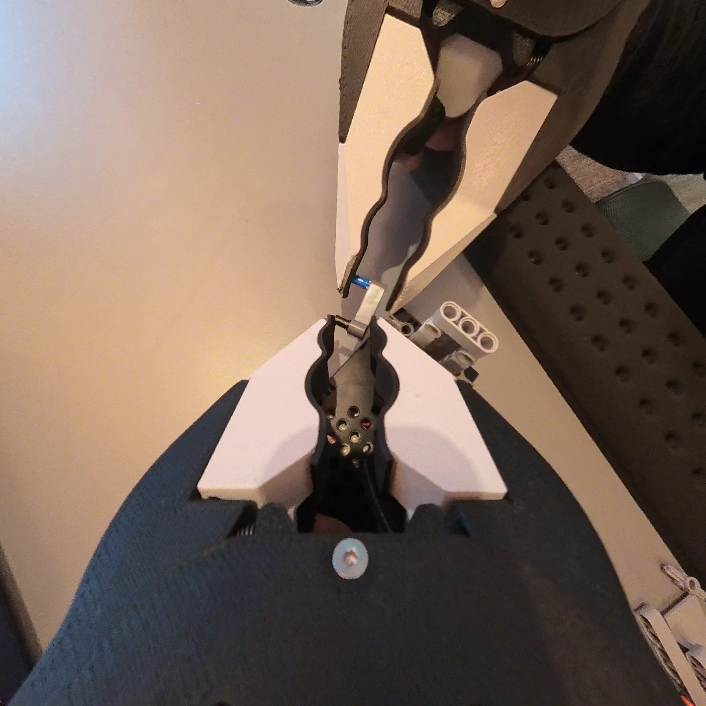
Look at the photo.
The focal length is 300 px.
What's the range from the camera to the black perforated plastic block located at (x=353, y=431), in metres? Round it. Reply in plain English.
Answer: In this image, the depth of the black perforated plastic block located at (x=353, y=431) is roughly 0.16 m.
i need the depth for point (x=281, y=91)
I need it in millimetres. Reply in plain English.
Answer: The camera is separated from point (x=281, y=91) by 227 mm.
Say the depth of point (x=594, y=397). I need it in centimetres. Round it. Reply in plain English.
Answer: The camera is separated from point (x=594, y=397) by 17 cm.
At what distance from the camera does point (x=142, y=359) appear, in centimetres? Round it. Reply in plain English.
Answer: Seen from the camera, point (x=142, y=359) lies at a depth of 16 cm.
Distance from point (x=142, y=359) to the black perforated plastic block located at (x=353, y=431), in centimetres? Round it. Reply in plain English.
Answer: Measured point to point, the black perforated plastic block located at (x=353, y=431) and point (x=142, y=359) are 12 cm apart.
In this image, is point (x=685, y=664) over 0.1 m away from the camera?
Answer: Yes.
